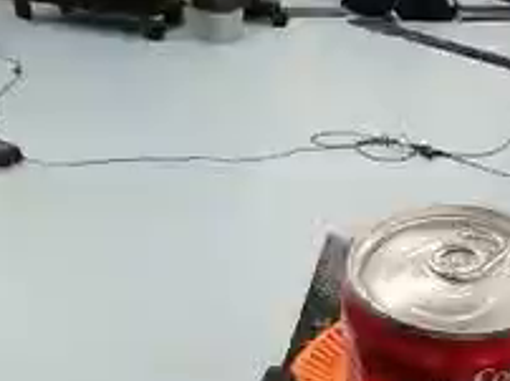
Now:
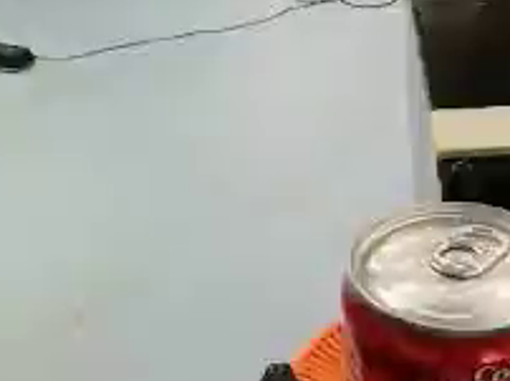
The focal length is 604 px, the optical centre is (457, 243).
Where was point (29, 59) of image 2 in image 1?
[16, 158]
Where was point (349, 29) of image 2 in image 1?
[354, 179]
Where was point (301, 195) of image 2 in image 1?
[243, 377]
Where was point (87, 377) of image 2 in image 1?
out of view
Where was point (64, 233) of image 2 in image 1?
out of view
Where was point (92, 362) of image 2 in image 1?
out of view
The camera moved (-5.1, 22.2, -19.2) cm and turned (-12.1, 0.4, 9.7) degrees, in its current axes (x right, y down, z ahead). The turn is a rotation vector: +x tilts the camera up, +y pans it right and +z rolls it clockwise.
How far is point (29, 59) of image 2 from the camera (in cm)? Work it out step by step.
Same point in image 1: (16, 158)
Lens distortion: too large to triangulate
Depth by eye ~ 221.1 cm
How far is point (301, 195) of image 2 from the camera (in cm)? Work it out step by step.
Same point in image 1: (243, 377)
Lens distortion: small
With the camera's turn undone = (243, 377) rotated by (12.1, -0.4, -9.7) degrees = (259, 281)
Parallax in y = 281 - 195 = 86 px
Pixels from centre = 281 - 243 = 38 px
Depth = (focal length * move down - pixels from centre * move ahead) / parallax = (604 * 22.2 - 38 * (-19.2)) / 86 = (13408.8 - (-729.6)) / 86 = 14138.4 / 86 = 164.4 cm
